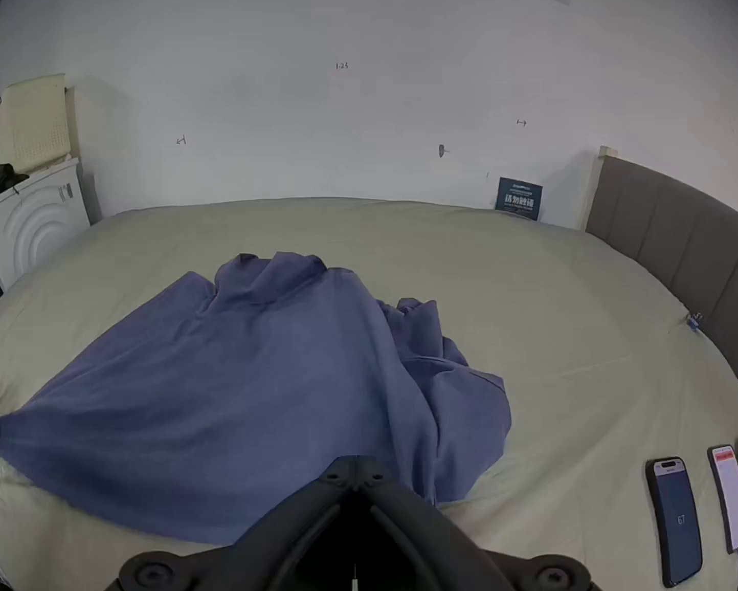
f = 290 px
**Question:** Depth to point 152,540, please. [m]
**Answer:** 0.121 m, roughly.

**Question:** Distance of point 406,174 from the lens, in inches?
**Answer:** The depth is 37.7 in.

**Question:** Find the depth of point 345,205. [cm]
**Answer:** It's roughly 85.7 cm from the lens.

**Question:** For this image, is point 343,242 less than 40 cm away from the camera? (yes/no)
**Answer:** No

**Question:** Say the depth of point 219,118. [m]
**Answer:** Depth: 0.860 m.

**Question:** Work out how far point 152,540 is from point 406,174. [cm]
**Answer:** Estimated: 107.1 cm.

